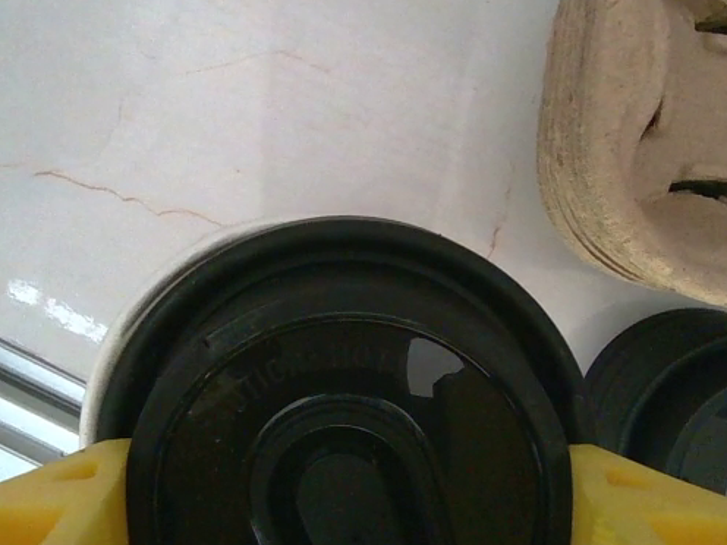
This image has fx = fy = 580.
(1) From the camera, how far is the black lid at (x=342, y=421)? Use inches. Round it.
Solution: Depth: 3 in.
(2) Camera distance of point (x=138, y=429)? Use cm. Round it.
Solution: Approximately 8 cm.
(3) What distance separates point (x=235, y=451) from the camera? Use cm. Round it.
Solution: 8 cm or so.
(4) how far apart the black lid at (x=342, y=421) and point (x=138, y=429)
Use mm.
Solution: Somewhere around 30 mm.
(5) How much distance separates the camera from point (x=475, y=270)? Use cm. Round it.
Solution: Estimated at 10 cm.
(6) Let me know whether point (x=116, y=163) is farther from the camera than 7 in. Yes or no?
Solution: Yes
